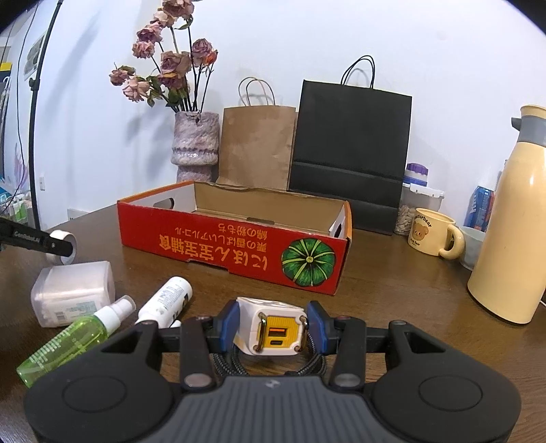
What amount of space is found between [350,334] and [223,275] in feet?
0.78

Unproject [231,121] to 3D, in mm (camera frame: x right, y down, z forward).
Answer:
(-114, -338, 620)

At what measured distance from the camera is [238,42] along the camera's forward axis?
1.847 feet

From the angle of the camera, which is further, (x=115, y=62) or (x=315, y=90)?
(x=115, y=62)

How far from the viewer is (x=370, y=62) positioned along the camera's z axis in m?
0.50

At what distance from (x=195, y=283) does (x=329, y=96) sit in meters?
0.47

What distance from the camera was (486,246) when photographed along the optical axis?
0.913 feet

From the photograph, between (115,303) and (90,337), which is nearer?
(90,337)

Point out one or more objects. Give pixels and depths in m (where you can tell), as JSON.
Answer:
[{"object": "mug", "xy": [432, 232], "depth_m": 0.430}, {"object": "cream thermos", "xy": [512, 218]}, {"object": "coiled braided cable", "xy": [239, 363]}, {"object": "vase", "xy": [196, 147], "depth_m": 0.594}, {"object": "white bottle", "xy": [167, 302], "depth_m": 0.202}, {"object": "open red cardboard box", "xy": [235, 245], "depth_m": 0.292}]

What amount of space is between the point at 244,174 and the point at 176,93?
1.007ft

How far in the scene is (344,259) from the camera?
0.878 feet

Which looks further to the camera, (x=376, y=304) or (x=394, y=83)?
(x=394, y=83)

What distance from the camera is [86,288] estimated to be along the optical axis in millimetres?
178

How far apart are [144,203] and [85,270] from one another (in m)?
0.21

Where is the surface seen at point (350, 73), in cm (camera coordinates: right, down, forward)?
(19.9, -45.3, 52.8)

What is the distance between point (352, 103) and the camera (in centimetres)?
47.0

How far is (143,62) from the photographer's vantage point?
2.136 ft

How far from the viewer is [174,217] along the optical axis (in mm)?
299
